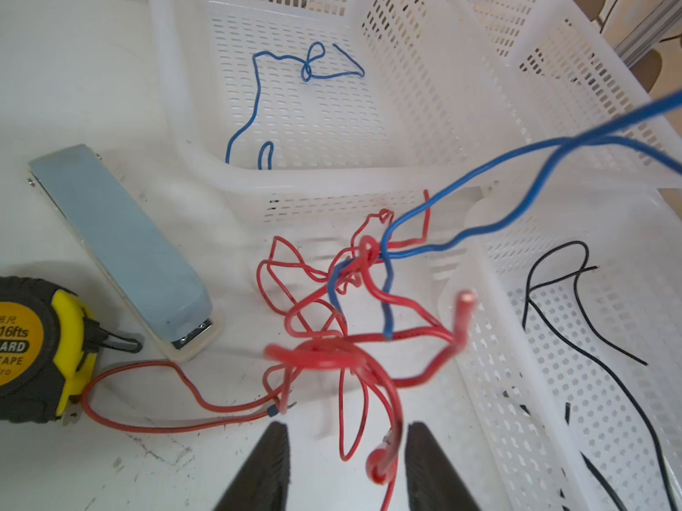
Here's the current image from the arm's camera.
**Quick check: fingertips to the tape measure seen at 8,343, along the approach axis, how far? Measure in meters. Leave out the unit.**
0.063

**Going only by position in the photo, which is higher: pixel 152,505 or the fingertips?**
the fingertips

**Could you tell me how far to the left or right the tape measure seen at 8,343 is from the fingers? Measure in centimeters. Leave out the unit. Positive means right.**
-17.2

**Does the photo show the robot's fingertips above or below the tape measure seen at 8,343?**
below

